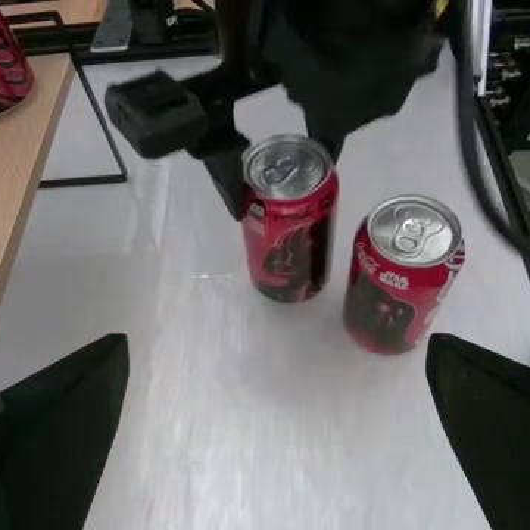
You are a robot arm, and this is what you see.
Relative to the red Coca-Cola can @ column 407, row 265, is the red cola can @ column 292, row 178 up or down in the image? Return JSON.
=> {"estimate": "up"}
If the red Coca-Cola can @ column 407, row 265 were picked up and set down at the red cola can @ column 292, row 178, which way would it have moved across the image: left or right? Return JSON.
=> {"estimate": "left"}
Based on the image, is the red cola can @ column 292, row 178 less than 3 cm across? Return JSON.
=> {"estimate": false}
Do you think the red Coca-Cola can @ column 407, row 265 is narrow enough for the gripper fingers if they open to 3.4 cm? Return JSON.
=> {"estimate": false}
